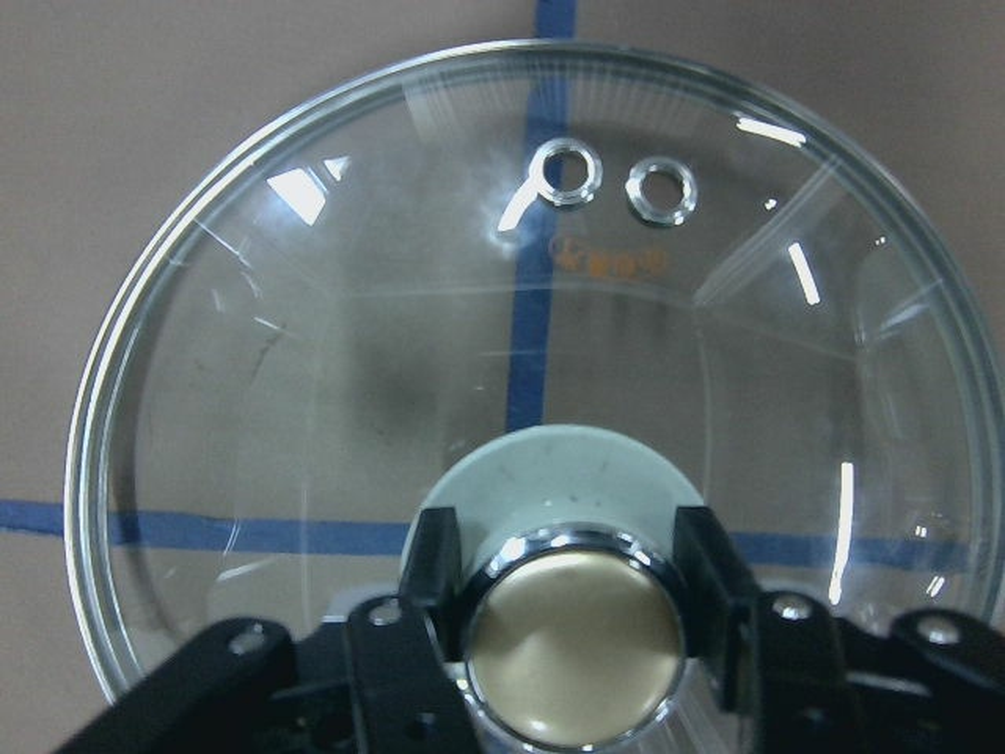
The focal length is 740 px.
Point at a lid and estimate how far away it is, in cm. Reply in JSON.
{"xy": [379, 270], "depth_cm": 18.1}
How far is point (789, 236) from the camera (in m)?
0.18
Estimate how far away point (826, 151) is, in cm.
17.8
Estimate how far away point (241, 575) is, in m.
0.20
